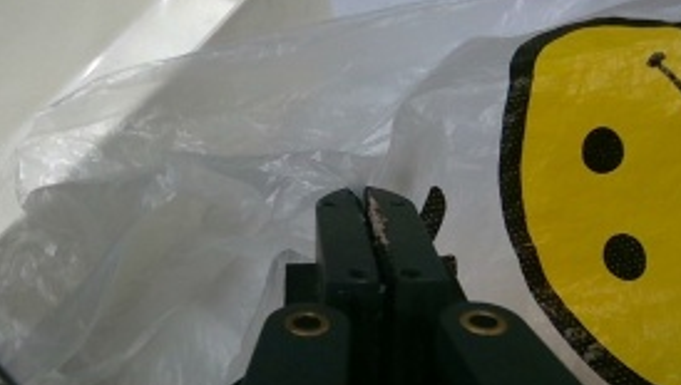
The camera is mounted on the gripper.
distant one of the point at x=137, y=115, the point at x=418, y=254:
The point at x=137, y=115
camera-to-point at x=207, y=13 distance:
39.0 cm
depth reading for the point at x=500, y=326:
7.0 cm
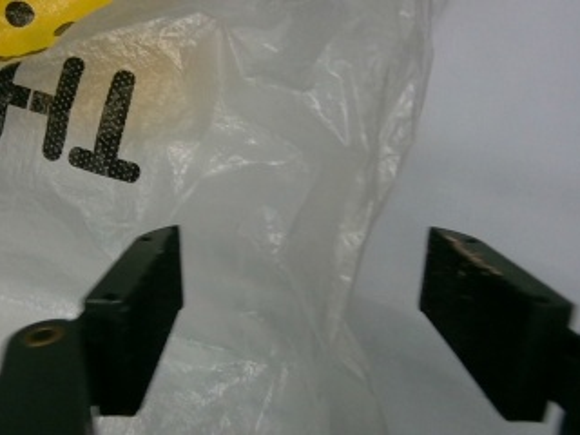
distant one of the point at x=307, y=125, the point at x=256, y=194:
The point at x=307, y=125
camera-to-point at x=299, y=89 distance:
16.8 cm
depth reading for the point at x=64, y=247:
13.5 cm
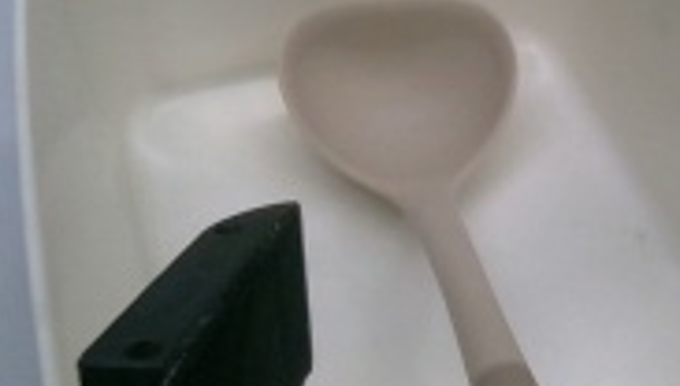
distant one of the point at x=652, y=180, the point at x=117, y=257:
The point at x=652, y=180
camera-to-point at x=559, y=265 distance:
28.2 cm
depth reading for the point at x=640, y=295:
27.3 cm
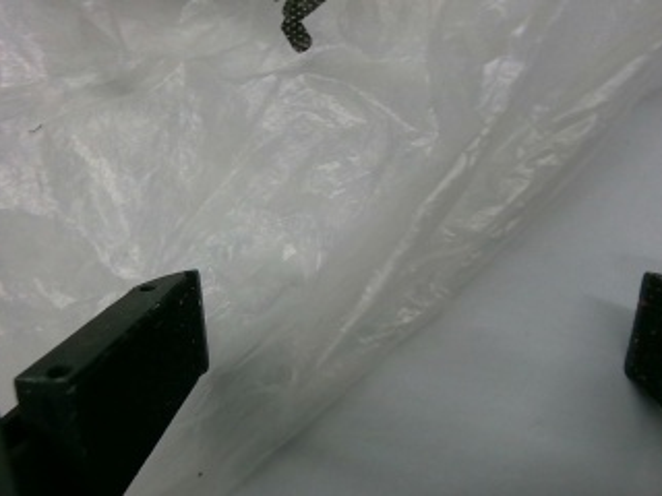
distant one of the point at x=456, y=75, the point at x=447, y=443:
The point at x=456, y=75
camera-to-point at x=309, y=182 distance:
13.5 cm
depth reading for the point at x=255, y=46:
15.3 cm
